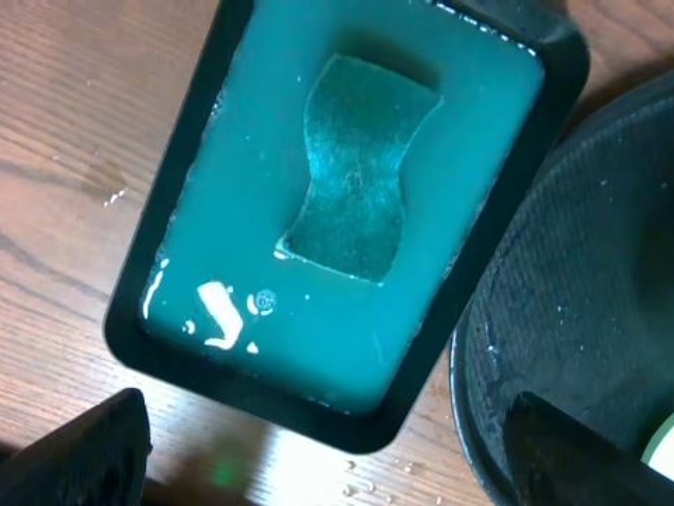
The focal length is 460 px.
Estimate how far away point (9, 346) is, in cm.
30.6
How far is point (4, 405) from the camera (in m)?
0.32
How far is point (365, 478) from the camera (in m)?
0.34
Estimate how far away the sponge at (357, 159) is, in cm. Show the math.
Actual size ~ 11.3 cm
Edges: (327, 266), (383, 67)
Size in pixels = sqrt((383 - 327)**2 + (266 - 67)**2) = 207 px
Distance = focal length * actual size / size in pixels = 460 * 11.3 / 207 = 25.1 cm
